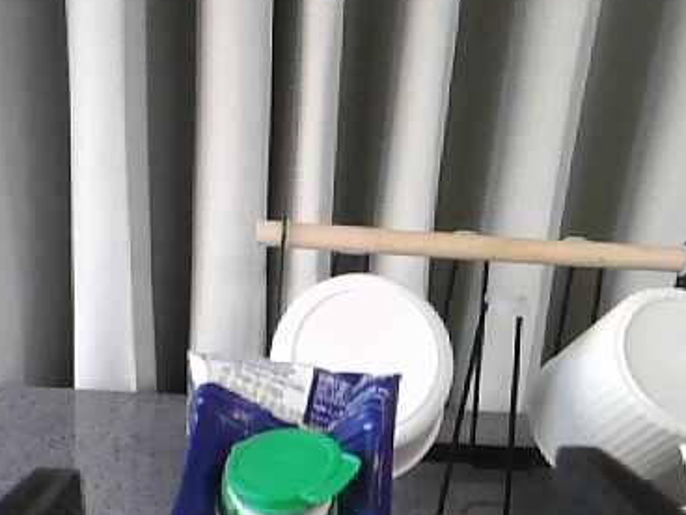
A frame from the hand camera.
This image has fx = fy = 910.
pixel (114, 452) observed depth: 58.9 cm
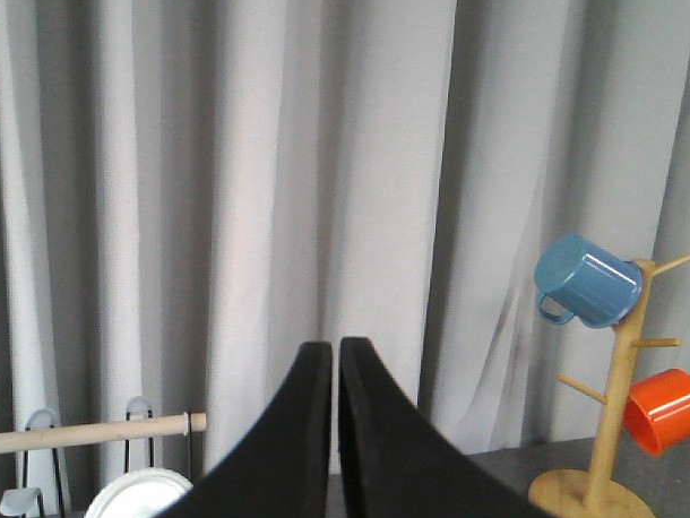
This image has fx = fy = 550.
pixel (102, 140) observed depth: 49.1 cm
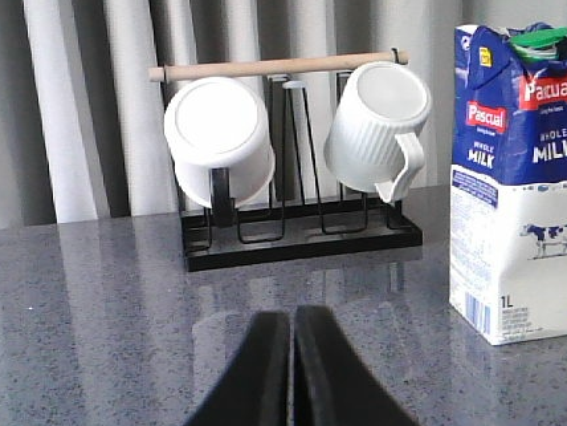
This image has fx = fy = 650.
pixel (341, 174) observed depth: 60.1 cm
